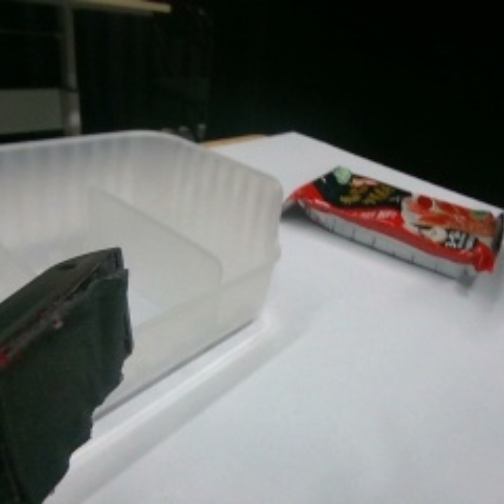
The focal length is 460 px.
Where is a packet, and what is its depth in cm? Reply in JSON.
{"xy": [442, 236], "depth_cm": 41.8}
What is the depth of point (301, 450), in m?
0.230
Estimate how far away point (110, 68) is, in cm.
220.5
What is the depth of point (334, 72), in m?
1.265
